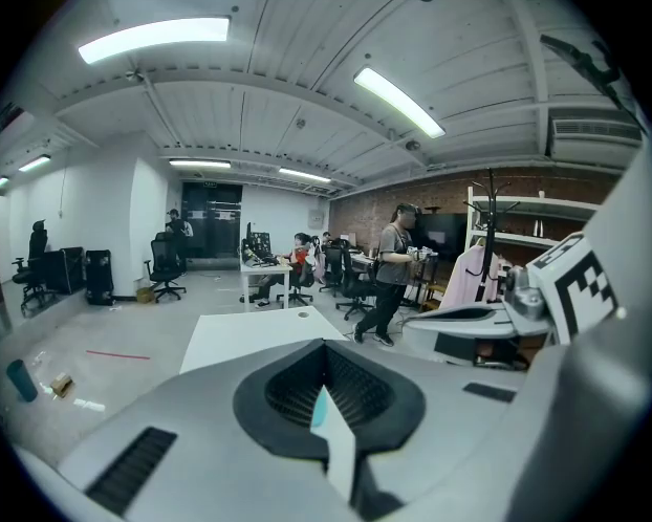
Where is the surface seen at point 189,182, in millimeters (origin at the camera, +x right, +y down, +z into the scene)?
(-4062, -2355, 3525)

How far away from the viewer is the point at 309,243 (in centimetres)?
252.4

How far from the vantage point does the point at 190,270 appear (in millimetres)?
3763

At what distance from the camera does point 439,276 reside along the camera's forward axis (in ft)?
7.585

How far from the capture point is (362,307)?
8.421 feet

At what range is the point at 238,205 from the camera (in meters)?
4.356

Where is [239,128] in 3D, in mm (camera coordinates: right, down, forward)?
(-1474, -2308, 2043)

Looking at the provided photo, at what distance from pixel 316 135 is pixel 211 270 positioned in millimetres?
4461

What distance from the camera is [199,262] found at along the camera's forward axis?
12.928ft

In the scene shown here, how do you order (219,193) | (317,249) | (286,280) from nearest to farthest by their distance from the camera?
(286,280) → (317,249) → (219,193)

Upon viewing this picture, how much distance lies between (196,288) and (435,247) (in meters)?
4.576

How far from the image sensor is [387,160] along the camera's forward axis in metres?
2.961

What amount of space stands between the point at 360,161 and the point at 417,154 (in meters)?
1.290

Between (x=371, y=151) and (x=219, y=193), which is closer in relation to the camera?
(x=371, y=151)

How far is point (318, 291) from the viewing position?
340.4 cm

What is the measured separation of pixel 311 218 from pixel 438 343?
5.610 metres

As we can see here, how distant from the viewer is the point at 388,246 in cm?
150.1

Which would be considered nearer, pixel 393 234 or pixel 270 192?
pixel 393 234

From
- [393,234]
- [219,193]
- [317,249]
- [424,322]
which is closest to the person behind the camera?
[424,322]

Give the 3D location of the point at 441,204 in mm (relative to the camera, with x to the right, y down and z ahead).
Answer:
(2133, -1030, 2472)

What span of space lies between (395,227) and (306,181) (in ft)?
11.921

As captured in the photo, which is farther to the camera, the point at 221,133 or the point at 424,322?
the point at 221,133

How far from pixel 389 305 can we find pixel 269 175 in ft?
13.648
